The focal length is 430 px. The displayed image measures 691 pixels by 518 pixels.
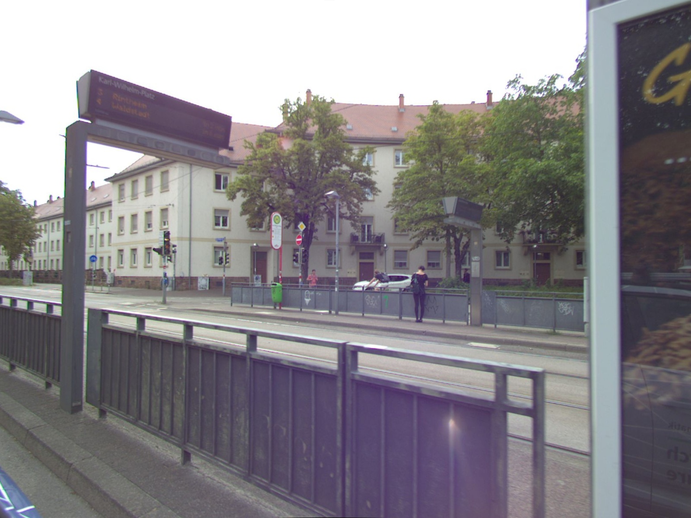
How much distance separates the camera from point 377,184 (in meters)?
39.3

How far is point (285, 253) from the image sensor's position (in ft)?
122

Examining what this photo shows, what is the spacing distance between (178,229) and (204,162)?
30.3 meters

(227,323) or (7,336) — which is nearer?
(7,336)

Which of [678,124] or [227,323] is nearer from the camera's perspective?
[678,124]

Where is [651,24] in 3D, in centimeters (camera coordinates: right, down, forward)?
(89, -66, 128)

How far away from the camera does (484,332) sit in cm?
979

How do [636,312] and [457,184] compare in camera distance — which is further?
[457,184]

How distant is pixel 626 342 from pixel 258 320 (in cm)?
959

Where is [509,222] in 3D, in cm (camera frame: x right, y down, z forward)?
(875, -191, 2332)

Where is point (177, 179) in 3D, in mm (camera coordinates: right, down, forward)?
(-13198, -6078, 33458)

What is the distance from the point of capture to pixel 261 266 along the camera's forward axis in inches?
1463

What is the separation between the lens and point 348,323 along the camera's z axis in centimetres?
1165

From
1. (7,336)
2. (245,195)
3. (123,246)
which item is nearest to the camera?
(7,336)

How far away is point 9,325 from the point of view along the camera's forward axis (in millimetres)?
5493

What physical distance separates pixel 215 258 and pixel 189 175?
6.75m

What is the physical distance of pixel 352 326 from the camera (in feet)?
37.9

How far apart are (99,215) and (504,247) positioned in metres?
51.1

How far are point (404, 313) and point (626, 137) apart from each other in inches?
466

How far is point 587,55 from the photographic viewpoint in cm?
138

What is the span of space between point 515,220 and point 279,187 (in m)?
15.7

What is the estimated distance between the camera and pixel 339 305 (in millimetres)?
14574

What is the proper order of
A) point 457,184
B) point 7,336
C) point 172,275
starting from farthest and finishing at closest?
point 172,275 → point 457,184 → point 7,336
